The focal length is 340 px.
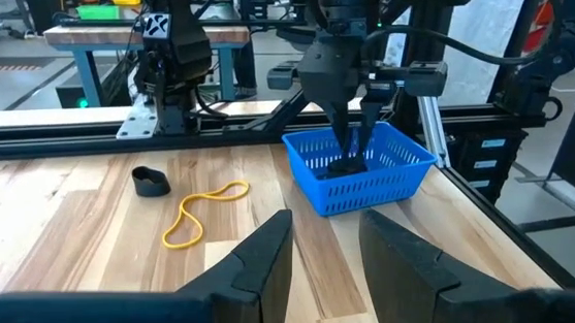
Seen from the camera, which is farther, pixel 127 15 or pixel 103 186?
pixel 127 15

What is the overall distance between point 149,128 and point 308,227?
30.0cm

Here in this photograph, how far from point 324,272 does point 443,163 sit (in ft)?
0.876

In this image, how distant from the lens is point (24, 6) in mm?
4955

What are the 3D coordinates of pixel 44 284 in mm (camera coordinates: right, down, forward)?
(-208, 106, 289)

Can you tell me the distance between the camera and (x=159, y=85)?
0.453 meters

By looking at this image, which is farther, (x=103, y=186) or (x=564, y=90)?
(x=564, y=90)

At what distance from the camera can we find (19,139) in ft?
1.582

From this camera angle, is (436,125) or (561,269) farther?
(436,125)

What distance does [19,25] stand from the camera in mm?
5034

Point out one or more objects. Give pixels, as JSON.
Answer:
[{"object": "yellow band", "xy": [183, 207]}, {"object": "black band", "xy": [152, 181]}]

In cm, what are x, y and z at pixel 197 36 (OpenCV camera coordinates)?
(-11.8, -16.5, 44.9)

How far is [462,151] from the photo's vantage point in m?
0.573

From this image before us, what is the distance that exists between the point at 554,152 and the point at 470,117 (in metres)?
2.211

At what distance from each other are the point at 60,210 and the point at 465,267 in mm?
425

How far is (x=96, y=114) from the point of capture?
0.583m

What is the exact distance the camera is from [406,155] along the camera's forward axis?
1.359ft

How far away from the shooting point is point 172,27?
16.48 inches
